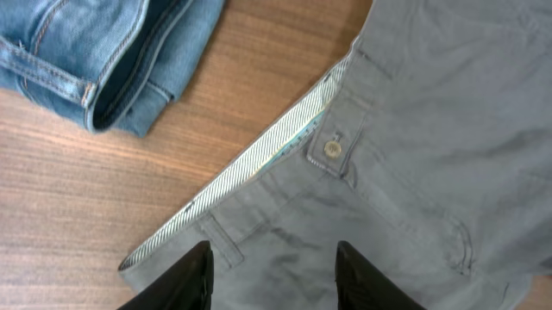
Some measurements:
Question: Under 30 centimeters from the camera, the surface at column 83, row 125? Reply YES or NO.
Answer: YES

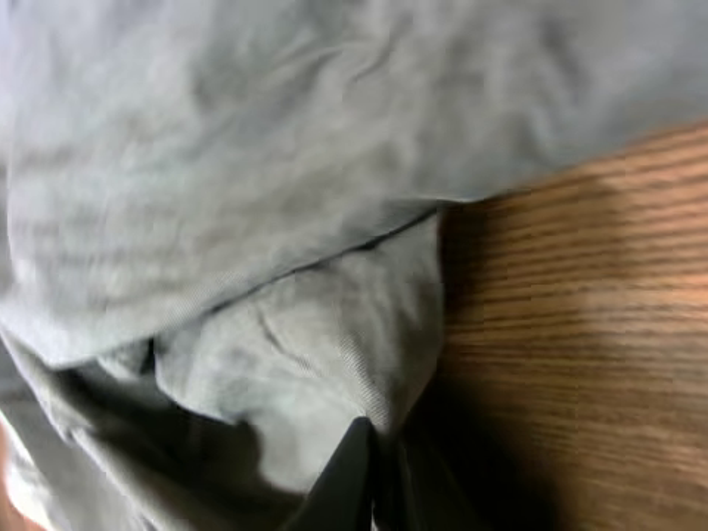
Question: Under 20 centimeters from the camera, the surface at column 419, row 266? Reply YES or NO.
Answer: YES

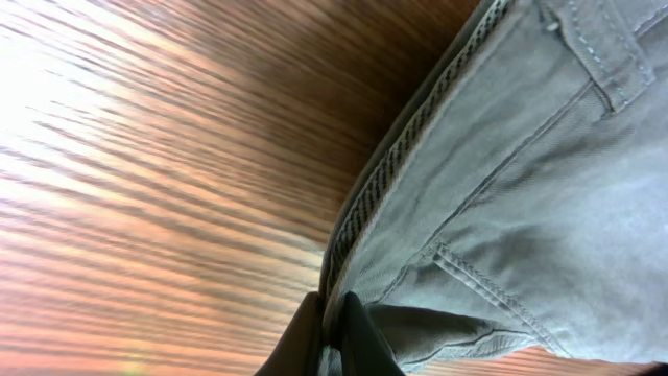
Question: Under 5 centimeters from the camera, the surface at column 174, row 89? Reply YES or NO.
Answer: NO

